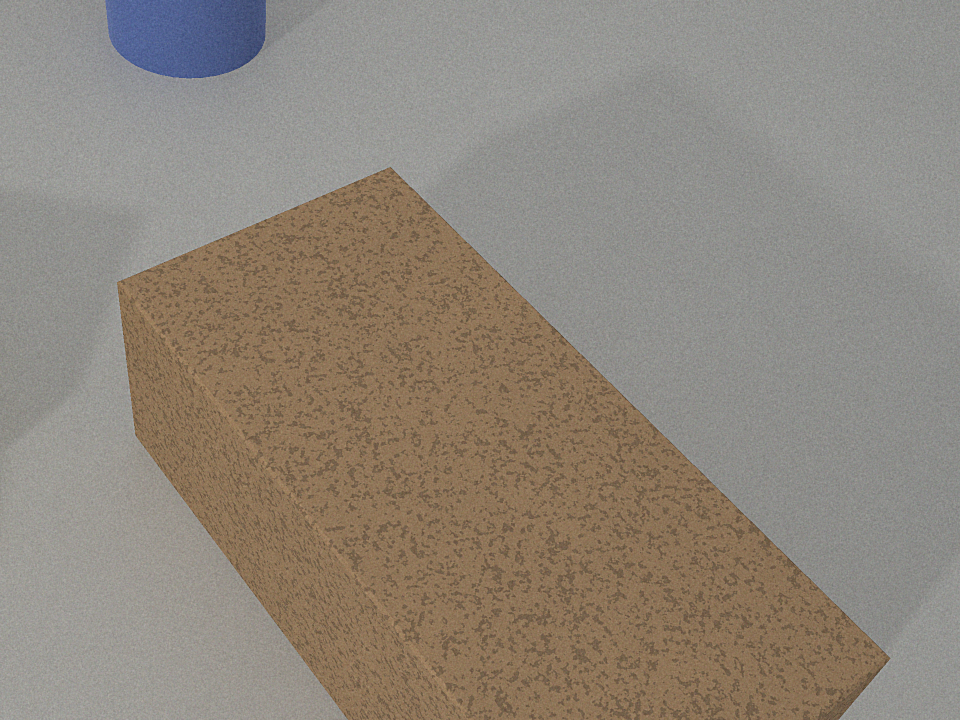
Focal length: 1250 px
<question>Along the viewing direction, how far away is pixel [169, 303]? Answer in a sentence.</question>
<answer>From the lens, pixel [169, 303] is about 12.2 inches away.</answer>
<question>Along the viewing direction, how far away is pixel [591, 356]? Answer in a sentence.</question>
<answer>From the lens, pixel [591, 356] is about 16.1 inches away.</answer>
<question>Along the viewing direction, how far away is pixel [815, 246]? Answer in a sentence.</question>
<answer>From the lens, pixel [815, 246] is about 18.0 inches away.</answer>
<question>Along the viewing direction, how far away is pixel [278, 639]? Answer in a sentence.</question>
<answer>From the lens, pixel [278, 639] is about 13.0 inches away.</answer>
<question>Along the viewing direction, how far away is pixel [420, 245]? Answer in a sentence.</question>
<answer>From the lens, pixel [420, 245] is about 13.2 inches away.</answer>
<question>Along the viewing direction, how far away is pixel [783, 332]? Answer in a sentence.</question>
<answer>From the lens, pixel [783, 332] is about 16.8 inches away.</answer>
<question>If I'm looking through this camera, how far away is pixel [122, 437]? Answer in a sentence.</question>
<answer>The range from the camera to pixel [122, 437] is 14.3 inches.</answer>
